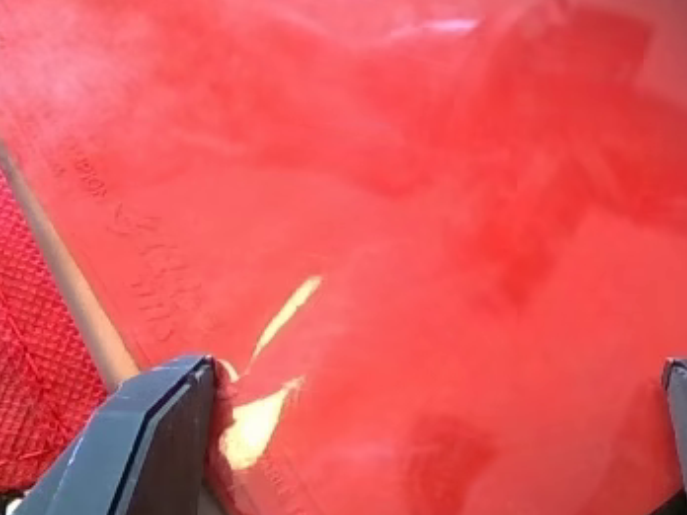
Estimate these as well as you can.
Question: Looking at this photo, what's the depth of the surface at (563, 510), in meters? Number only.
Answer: 0.117

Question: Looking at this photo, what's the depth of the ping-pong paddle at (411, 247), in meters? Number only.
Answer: 0.135

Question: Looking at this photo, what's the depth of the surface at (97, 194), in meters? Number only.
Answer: 0.138

